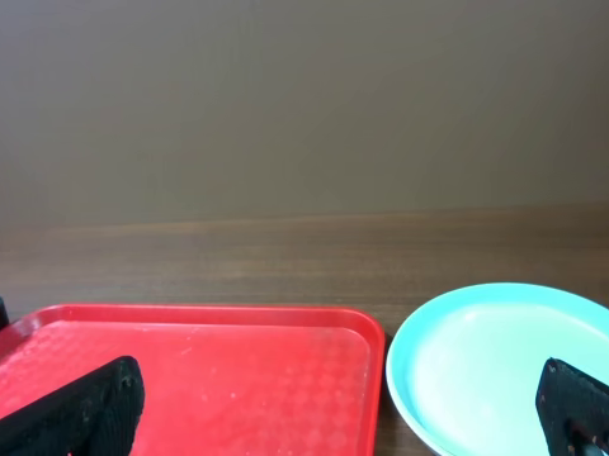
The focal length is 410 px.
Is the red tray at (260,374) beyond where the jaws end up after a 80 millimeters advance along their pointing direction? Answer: Yes
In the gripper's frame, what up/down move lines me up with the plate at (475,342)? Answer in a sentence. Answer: For the arm to point straight at the plate at (475,342), its up/down shift in the gripper frame is 163 millimeters down.
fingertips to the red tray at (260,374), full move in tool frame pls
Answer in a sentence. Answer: You'd move 69 millimeters to the left, 188 millimeters down and 193 millimeters forward.
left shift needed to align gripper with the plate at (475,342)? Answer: No
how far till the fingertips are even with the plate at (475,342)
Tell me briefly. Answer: Estimated 205 millimeters.
